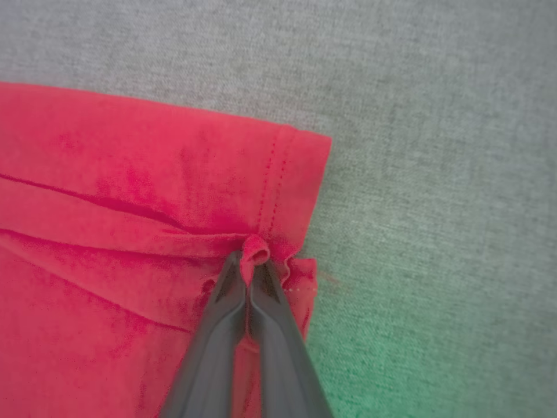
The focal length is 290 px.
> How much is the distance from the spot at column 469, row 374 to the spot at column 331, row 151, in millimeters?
~88 mm.
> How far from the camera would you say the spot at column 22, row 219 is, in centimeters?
~10.4 cm.
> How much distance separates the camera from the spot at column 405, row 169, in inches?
~4.2 in.
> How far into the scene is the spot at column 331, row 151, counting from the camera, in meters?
~0.108 m.
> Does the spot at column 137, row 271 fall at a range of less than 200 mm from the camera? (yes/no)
Yes.
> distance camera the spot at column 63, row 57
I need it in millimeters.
~112 mm.
